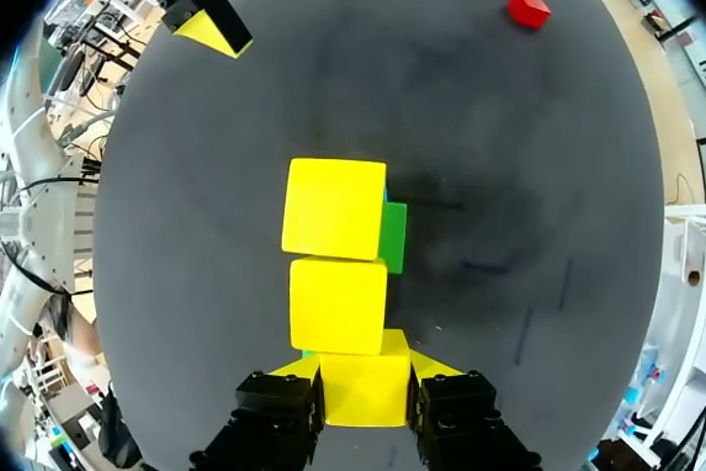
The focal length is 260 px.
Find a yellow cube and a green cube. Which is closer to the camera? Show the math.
Yellow cube: at (335, 196), depth ≈ 7.8 cm
Green cube: at (393, 218), depth ≈ 10.5 cm
Comparison: 7.8 < 10.5
Answer: yellow cube
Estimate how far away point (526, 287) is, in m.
0.164
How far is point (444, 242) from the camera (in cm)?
16.4
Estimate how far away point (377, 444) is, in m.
0.180
